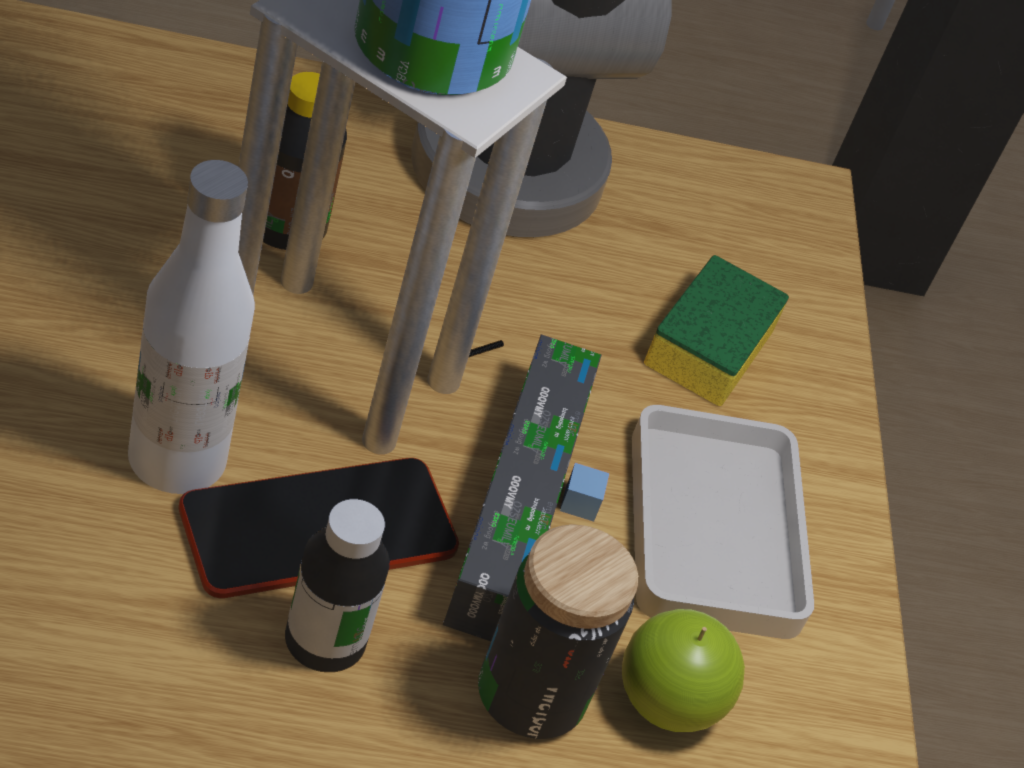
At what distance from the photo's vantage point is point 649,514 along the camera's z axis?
121.4cm

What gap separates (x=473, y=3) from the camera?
3.285ft

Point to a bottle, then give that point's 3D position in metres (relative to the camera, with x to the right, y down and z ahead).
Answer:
[338,589], at (-0.094, 0.111, 1.053)

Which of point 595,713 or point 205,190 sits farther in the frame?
point 595,713

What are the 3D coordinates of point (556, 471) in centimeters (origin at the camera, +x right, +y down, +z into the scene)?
(2.7, 5.3, 118.6)

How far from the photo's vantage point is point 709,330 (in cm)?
131.2

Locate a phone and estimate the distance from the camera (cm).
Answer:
[288, 509], 117.1 cm

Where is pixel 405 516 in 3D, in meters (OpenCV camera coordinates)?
(-0.065, 0.081, 1.187)

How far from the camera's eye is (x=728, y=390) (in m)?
1.306

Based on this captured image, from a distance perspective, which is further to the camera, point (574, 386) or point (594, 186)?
point (594, 186)

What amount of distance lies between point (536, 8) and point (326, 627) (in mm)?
432

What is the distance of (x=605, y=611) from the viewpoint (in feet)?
3.359

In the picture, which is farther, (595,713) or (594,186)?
(594,186)

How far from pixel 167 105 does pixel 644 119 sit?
1.518 meters

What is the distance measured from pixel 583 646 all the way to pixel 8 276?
472 mm

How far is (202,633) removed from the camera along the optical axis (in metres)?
1.110

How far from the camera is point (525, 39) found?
126.3cm

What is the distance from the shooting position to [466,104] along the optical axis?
1.052m

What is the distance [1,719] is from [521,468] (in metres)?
0.337
